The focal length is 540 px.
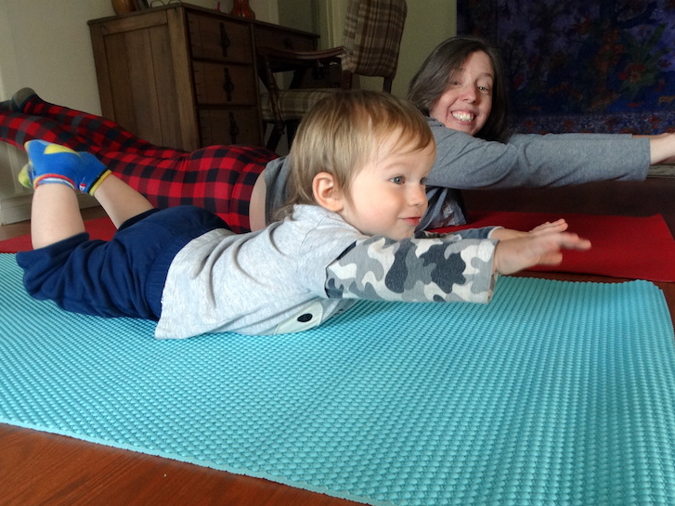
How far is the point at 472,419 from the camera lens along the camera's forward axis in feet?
1.80

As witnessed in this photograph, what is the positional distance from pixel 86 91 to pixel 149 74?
280 millimetres

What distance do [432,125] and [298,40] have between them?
5.97 feet

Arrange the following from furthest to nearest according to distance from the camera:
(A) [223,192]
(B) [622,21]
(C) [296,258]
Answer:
1. (B) [622,21]
2. (A) [223,192]
3. (C) [296,258]

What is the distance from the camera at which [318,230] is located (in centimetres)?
71

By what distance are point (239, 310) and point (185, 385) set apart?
15cm

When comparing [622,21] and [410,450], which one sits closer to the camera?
[410,450]

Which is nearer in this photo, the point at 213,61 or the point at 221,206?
the point at 221,206

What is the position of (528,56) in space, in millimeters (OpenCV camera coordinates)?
(1239, -1275, 3416)

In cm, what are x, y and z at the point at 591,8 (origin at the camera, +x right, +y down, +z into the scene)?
(157, -151, 323)

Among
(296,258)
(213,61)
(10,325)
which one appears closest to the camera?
(296,258)

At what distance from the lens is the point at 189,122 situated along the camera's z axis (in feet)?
7.12

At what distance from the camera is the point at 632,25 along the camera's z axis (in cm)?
315

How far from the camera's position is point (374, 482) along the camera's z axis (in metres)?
0.46

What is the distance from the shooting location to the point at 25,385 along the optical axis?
0.67 meters

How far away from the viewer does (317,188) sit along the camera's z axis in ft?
2.51

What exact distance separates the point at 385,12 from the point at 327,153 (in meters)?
2.04

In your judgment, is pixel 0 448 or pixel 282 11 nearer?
pixel 0 448

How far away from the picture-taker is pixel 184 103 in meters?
2.17

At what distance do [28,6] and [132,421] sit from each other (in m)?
2.02

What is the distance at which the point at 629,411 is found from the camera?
54 centimetres

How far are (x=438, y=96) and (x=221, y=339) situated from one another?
36.3 inches

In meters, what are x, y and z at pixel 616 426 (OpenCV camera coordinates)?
(0.27, 0.17, 0.52)
